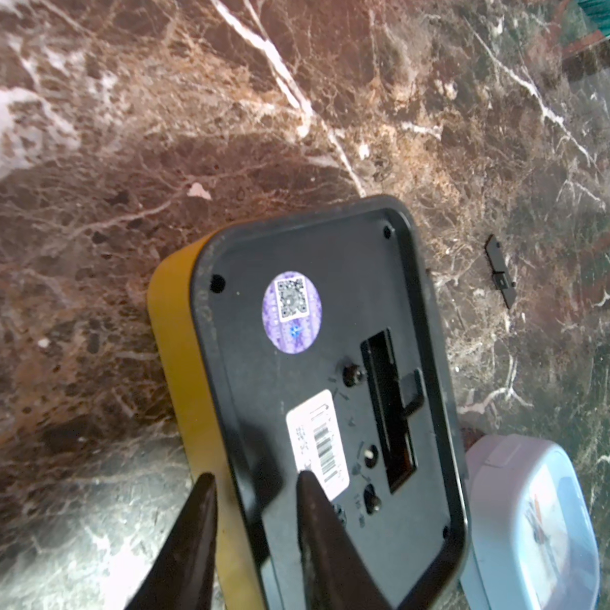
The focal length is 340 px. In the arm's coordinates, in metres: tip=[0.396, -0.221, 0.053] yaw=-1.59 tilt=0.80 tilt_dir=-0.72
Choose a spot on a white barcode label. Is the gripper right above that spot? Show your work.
White barcode label: at (311, 418)
Spot straight below the gripper: (254, 489)
Error right in the image ≈ 0.021 m
Error up in the image ≈ 0.016 m
Image right, in the arm's axes = (cos(yaw), sin(yaw)) = (cos(-1.59), sin(-1.59)) = (-0.019, -1.000)
Image up, in the arm's axes = (-sin(yaw), cos(yaw)) = (1.000, -0.019)
Move = error right × image right + error up × image up = 0.021 × (-0.019, -1.000) + 0.016 × (1.000, -0.019) = (0.016, -0.021) m
New position = tip + move = (0.396, -0.221) + (0.016, -0.021) = (0.412, -0.242) m
Distance to move = √(0.016² + (-0.021)²) = 0.026 m
Lined up (within 0.02 m)? 0.026 ≥ 0.02, so no
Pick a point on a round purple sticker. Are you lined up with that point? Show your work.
Round purple sticker: at (291, 299)
Spot straight below the gripper: (254, 489)
Error right in the image ≈ 0.012 m
Error up in the image ≈ 0.050 m
Image right, in the arm's axes = (cos(yaw), sin(yaw)) = (cos(-1.59), sin(-1.59)) = (-0.019, -1.000)
Image up, in the arm's axes = (-sin(yaw), cos(yaw)) = (1.000, -0.019)
Move = error right × image right + error up × image up = 0.012 × (-0.019, -1.000) + 0.050 × (1.000, -0.019) = (0.050, -0.013) m
New position = tip + move = (0.396, -0.221) + (0.050, -0.013) = (0.446, -0.234) m
Distance to move = √(0.050² + (-0.013)²) = 0.052 m
Lined up (within 0.02 m)? 0.052 ≥ 0.02, so no
